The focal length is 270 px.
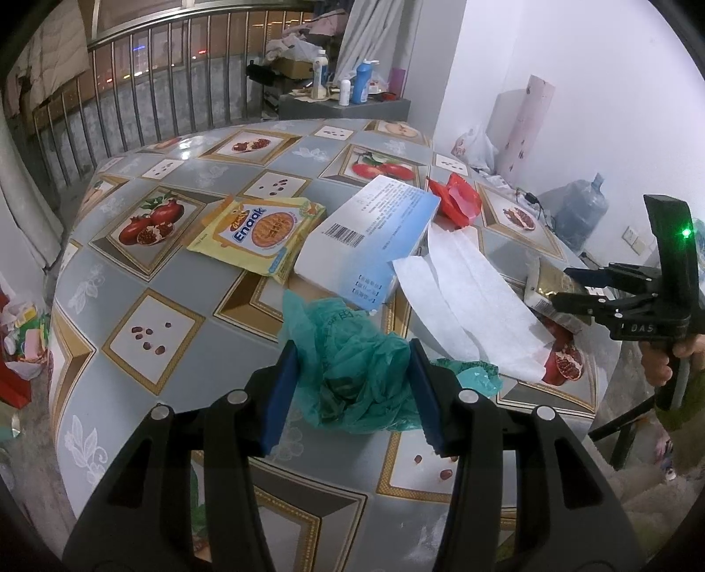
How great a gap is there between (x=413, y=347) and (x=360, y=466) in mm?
81

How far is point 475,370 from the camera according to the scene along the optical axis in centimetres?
12.2

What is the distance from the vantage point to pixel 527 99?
1.012 metres

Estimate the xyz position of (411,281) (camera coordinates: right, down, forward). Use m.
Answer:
(0.040, 0.001, 0.187)

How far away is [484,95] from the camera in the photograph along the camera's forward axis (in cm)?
120.9

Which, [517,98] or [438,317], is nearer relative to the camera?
[438,317]

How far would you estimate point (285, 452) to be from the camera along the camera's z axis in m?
0.124

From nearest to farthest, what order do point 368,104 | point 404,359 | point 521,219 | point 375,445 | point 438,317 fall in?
point 404,359 < point 375,445 < point 438,317 < point 521,219 < point 368,104

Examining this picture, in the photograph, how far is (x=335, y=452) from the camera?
12.9 cm

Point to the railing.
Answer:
(167, 78)

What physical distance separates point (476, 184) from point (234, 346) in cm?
39.4

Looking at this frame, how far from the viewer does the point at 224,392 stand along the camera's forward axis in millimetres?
140

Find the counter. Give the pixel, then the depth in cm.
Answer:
[176, 272], 19.3 cm

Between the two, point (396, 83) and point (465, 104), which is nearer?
point (396, 83)

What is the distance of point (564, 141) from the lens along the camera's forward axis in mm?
1052

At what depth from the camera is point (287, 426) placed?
0.442 ft

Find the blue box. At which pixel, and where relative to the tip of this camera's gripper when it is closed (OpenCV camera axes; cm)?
(375, 229), offset (1.6, -7.4, 7.8)

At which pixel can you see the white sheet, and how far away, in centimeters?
[462,290], 22.2 centimeters

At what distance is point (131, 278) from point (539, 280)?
1.197 ft

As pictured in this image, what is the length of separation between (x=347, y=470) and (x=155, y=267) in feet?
0.716

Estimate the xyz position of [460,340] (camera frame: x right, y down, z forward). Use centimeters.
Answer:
(7.7, 4.4, 18.2)
